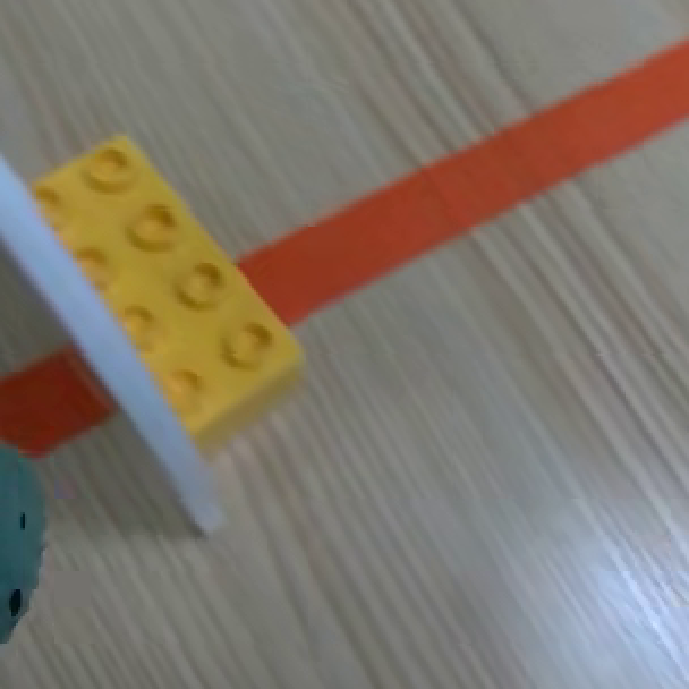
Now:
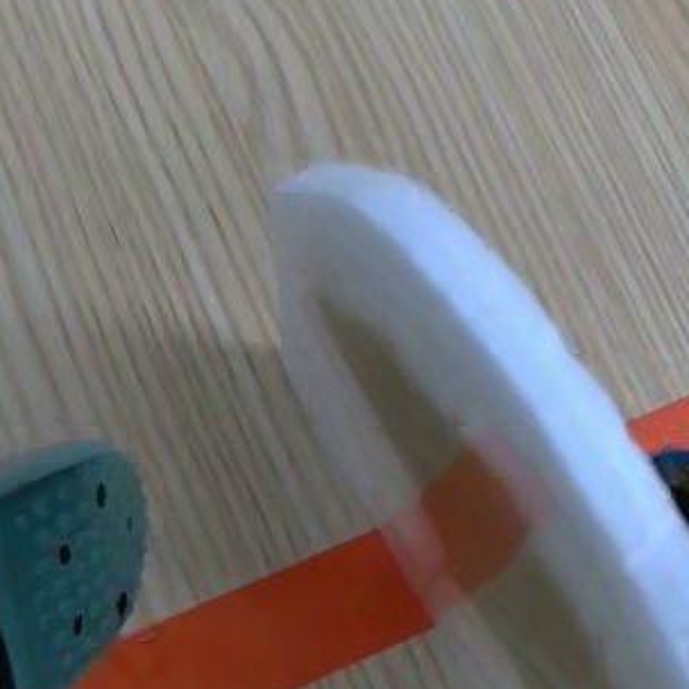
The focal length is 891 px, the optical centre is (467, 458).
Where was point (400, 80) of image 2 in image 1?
[61, 7]
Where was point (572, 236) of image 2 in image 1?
[211, 112]
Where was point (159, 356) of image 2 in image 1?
out of view
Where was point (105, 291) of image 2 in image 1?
out of view
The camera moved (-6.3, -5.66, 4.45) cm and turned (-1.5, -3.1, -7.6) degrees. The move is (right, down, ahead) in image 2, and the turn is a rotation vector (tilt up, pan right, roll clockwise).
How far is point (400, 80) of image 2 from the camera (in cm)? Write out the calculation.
In image 1: (61, 7)
Lens distortion: too large to triangulate
Depth by eye ≈ 18.8 cm
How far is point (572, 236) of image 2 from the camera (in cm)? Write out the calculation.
In image 1: (211, 112)
Lens distortion: small
Corrected for the turn = (211, 112) rotated by (1.5, 3.1, 7.6) degrees = (309, 62)
Disparity in x = 309 - 572 = -263 px
Pixels from centre = 309 - 467 = -158 px
Depth = (focal length × move right - pixels from centre × move ahead) / disparity = (891 × (-6.3) - (-158) × 4.45) / (-263) = (-5613.3 - (-703.1)) / (-263) = -4910.2 / (-263) = 18.7 cm
